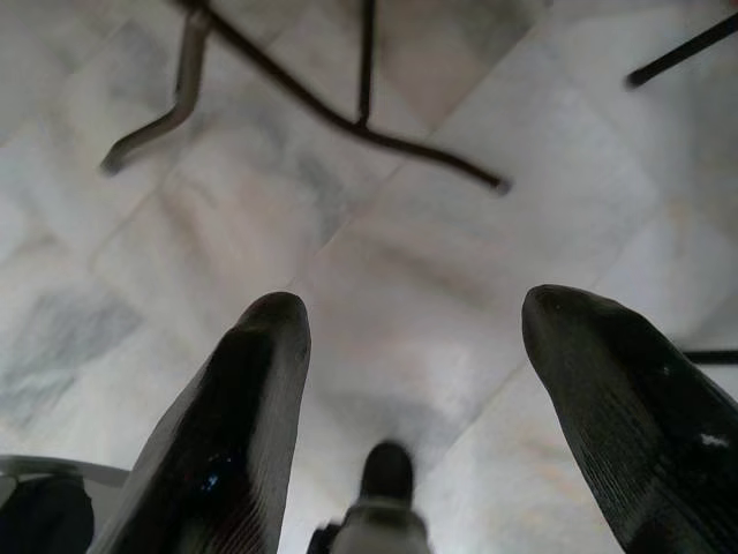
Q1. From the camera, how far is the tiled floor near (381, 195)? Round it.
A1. ~70 centimetres

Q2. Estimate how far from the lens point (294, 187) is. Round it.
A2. ~71 centimetres

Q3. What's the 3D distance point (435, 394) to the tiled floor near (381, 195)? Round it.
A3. ~30 centimetres

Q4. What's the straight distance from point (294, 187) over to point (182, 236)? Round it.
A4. ~19 centimetres

